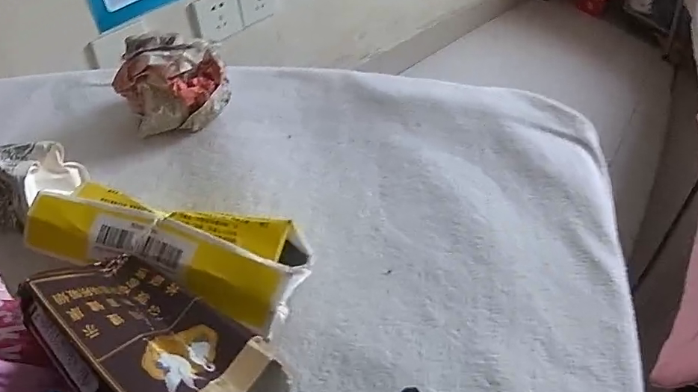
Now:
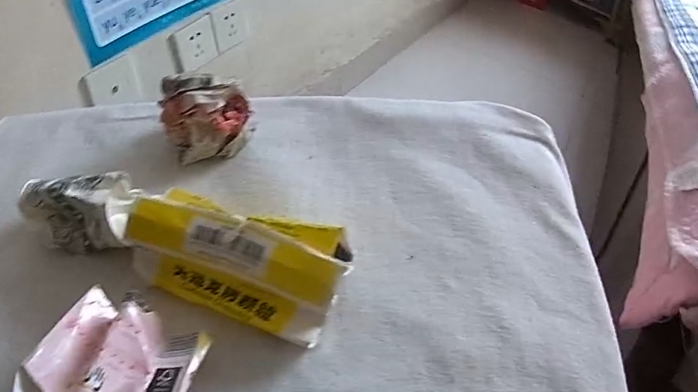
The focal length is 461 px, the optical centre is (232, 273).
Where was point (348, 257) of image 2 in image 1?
[299, 259]
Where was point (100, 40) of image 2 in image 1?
[110, 5]
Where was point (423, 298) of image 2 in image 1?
[393, 329]
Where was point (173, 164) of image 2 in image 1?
[132, 136]
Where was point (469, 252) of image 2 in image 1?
[468, 274]
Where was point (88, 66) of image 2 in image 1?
[96, 32]
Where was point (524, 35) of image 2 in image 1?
[578, 42]
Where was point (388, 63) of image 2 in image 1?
[433, 55]
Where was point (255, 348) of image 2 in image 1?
hidden
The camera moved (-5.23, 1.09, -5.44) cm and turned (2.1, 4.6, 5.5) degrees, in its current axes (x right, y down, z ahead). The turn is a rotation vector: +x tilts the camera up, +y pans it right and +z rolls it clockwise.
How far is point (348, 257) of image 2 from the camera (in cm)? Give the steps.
Same point in image 1: (299, 259)
Lens distortion: small
With the camera's turn undone = (299, 259) rotated by (-2.1, -4.6, -5.5) degrees = (261, 271)
Disparity in x = 261 − 348 = -87 px
Pixels from centre = 261 − 232 = 29 px
Depth = (focal length × move right − pixels from centre × move ahead) / disparity = (461 × (-5.23) − 29 × (-5.44)) / (-87) = (-2411.03 − (-157.76)) / (-87) = -2253.27 / (-87) = 25.9 cm
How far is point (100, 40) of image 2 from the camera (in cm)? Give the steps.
Same point in image 1: (110, 5)
Lens distortion: too large to triangulate
Estimated depth ≈ 59.4 cm
